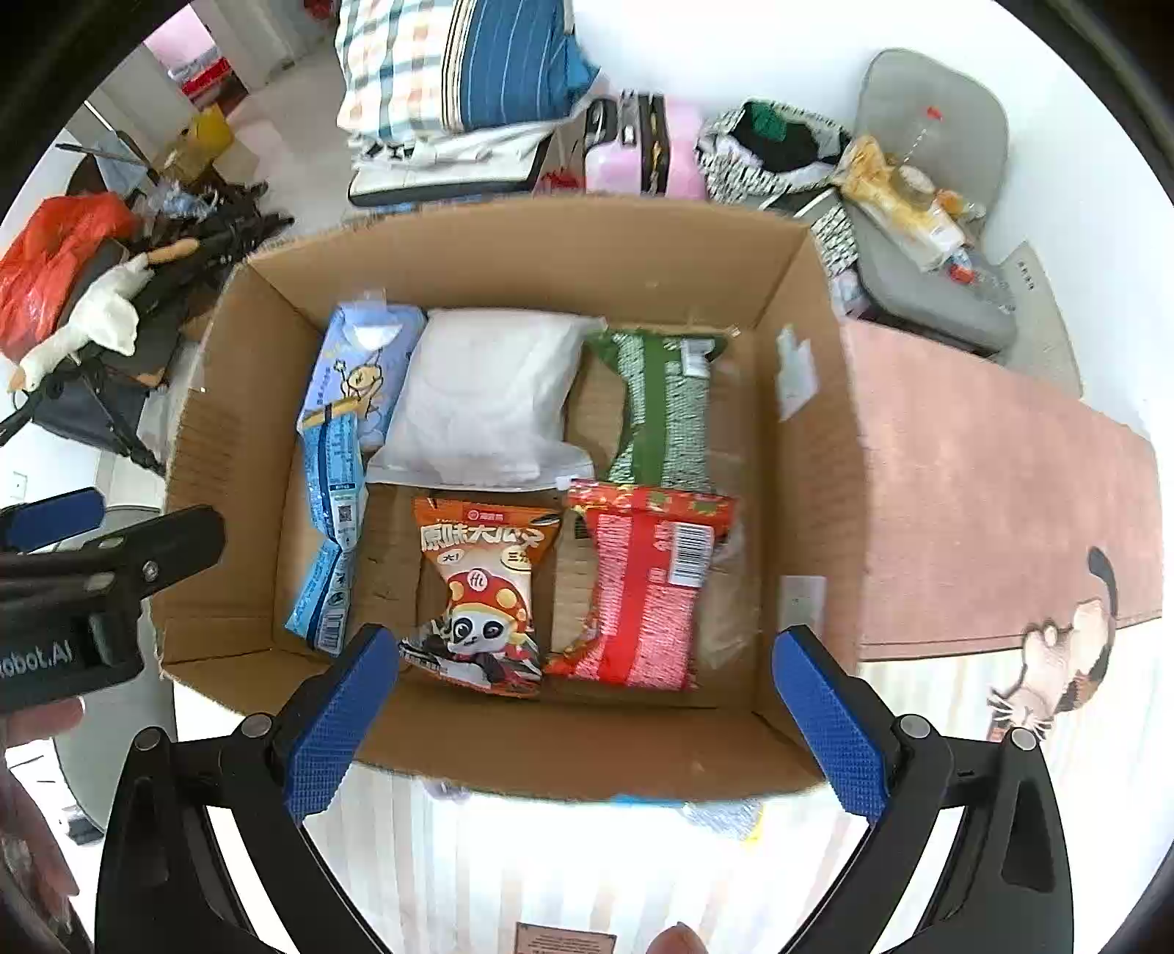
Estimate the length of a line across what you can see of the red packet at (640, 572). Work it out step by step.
Actual size ≈ 9.3 cm
Endpoints: (626, 685), (652, 488)
Apparent size = √((652 − 626)² + (685 − 488)²) = 199 px
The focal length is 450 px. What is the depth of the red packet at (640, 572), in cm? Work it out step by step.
Distance from the camera = focal length × actual size ÷ apparent size = 450 × 9.3 ÷ 199 = 21.0 cm
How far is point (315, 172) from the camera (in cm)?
128.7
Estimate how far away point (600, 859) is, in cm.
21.5
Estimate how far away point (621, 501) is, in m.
0.21
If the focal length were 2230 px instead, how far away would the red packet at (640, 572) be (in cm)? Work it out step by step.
Distance from the camera = focal length × actual size ÷ apparent size = 2230 × 9.3 ÷ 199 = 104.2 cm
